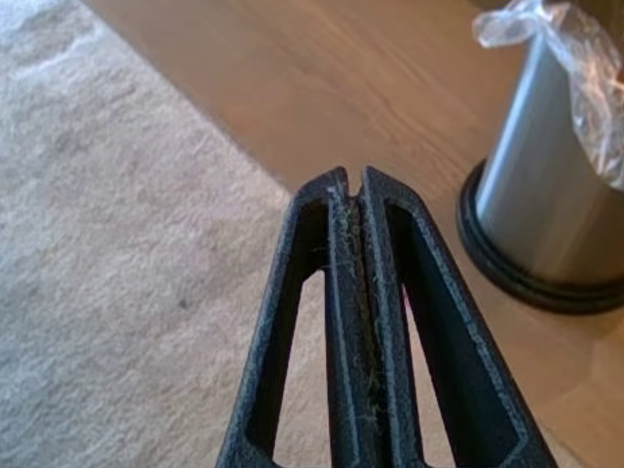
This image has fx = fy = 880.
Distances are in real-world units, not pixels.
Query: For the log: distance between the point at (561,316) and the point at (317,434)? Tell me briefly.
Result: The point at (561,316) and the point at (317,434) are 300mm apart.
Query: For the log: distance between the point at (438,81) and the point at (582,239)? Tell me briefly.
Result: The point at (438,81) and the point at (582,239) are 360mm apart.
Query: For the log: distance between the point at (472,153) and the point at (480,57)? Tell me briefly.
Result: The point at (472,153) and the point at (480,57) are 176mm apart.
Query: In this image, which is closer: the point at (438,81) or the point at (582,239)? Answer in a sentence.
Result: Between the point at (438,81) and the point at (582,239), the one closer to the camera is the point at (582,239).
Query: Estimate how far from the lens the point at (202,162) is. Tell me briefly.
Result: The camera depth at the point at (202,162) is 1042mm.
